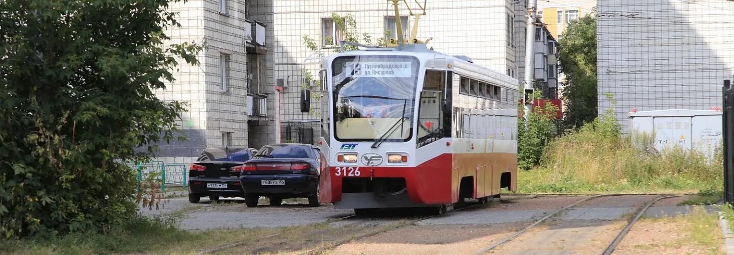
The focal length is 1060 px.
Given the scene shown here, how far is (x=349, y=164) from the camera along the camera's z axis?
17.9 metres

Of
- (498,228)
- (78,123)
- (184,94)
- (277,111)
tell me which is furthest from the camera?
(277,111)

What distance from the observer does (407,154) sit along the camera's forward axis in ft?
58.0

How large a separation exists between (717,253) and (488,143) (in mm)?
10076

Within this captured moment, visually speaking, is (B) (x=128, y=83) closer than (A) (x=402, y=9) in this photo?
Yes

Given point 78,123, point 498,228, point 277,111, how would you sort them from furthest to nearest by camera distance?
1. point 277,111
2. point 498,228
3. point 78,123

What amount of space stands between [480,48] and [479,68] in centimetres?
2707

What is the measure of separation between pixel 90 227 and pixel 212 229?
3.36m

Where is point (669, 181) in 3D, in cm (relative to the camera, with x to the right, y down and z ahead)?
(819, 146, 2884)

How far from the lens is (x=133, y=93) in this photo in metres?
13.5

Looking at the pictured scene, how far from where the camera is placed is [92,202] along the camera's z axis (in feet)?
44.0

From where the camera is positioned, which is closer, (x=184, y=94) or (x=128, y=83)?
(x=128, y=83)

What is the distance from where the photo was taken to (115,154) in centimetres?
1333

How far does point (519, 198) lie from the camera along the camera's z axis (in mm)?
25359

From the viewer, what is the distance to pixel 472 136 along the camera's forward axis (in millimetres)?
19672

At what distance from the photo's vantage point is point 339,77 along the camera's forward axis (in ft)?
59.5

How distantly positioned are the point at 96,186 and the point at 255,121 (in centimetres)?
3077

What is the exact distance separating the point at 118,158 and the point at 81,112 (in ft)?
3.53

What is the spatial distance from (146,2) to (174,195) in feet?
54.3

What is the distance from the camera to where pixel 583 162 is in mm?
31000

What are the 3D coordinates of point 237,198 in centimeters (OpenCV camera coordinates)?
(-363, 200, 2988)

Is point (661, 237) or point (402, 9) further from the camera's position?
point (402, 9)

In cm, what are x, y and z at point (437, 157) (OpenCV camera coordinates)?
(119, 51, 1800)
